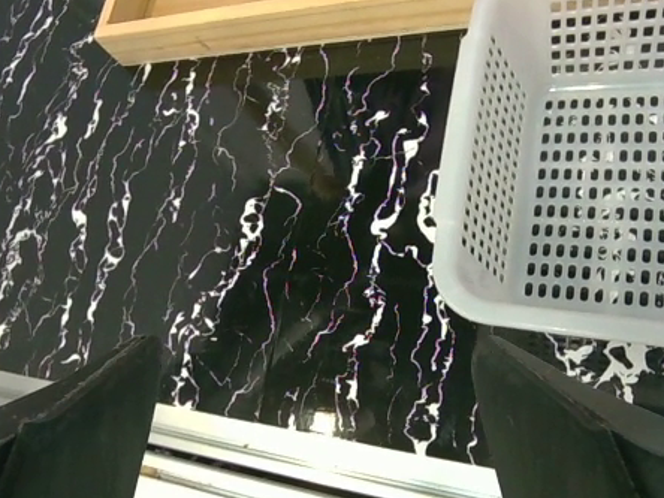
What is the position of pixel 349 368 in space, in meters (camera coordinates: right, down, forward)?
(0.014, 0.096, 0.465)

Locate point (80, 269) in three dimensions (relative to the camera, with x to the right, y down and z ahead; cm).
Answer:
(-26.3, 2.2, 60.5)

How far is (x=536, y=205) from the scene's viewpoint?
0.46m

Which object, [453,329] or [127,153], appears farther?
[127,153]

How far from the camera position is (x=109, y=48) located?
0.67m

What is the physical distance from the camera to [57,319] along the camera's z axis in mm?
592

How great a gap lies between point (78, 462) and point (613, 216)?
0.42 metres

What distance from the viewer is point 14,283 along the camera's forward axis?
2.076ft

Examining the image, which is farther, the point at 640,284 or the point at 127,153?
the point at 127,153

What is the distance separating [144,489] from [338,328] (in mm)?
217

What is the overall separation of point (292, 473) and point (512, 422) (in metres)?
0.37

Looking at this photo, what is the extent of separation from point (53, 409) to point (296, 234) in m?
0.44

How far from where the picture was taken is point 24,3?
829 mm

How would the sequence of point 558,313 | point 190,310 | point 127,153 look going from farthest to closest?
point 127,153 > point 190,310 > point 558,313

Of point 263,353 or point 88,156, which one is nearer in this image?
point 263,353

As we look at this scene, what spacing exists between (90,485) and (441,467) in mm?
354

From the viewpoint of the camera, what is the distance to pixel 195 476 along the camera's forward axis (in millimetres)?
477

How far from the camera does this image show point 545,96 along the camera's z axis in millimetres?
483

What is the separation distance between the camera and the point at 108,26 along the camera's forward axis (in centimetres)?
65.5

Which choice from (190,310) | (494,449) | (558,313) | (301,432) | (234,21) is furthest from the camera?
(234,21)

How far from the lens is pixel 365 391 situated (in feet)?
1.49

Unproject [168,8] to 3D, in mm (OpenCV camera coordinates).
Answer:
(-196, -287, 702)

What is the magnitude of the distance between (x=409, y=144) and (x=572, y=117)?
5.26 inches
